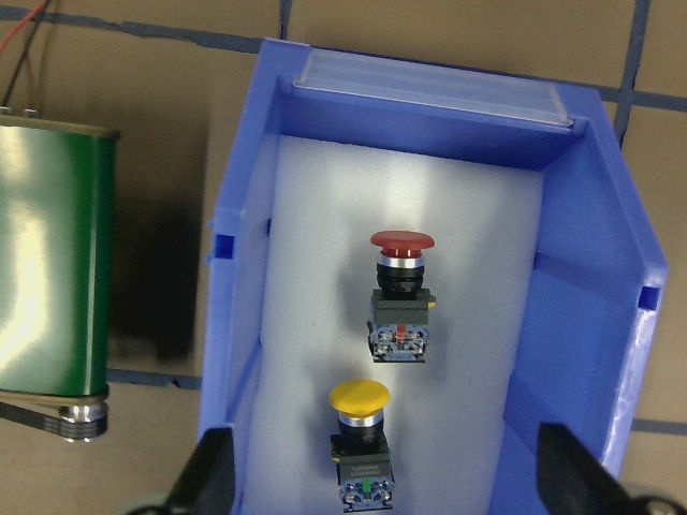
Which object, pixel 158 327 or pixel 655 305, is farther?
pixel 158 327

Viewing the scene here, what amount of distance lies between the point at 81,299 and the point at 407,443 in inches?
8.93

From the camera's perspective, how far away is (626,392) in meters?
0.235

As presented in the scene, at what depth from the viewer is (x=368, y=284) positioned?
1.070 feet

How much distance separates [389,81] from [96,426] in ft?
0.873

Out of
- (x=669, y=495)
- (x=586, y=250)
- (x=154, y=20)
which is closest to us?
(x=586, y=250)

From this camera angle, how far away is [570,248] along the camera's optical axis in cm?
28.7

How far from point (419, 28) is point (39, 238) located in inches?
10.56

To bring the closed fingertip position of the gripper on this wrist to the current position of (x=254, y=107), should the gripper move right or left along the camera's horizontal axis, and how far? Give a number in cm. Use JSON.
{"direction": "left", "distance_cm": 5.7}

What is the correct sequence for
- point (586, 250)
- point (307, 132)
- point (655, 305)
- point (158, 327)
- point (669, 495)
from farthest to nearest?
point (669, 495), point (158, 327), point (307, 132), point (586, 250), point (655, 305)

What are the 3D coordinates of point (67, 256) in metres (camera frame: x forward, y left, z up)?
(0.280, 0.157, 0.000)

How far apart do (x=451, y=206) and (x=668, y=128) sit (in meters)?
0.172

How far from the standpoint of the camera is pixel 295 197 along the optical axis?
31.6 centimetres

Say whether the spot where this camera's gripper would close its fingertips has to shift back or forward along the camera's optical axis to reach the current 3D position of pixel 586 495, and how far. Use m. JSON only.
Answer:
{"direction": "back", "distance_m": 0.045}

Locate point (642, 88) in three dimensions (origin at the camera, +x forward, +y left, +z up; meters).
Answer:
(0.346, -0.206, 0.118)

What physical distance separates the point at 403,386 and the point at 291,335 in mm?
83

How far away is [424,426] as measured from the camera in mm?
341

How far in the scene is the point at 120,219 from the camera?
0.345m

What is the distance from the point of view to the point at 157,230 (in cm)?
34.8

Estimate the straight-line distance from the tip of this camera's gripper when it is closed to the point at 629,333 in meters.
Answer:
0.142

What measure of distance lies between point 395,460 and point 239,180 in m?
0.228

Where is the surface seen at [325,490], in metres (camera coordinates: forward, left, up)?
(0.345, 0.014, -0.161)

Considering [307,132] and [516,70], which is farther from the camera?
[516,70]

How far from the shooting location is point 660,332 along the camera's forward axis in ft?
1.220

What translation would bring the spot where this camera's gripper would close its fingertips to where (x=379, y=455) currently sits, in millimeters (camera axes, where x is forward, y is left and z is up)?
(153, -9, -67)

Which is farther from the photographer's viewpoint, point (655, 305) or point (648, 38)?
point (648, 38)

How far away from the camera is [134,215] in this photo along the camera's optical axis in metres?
0.345
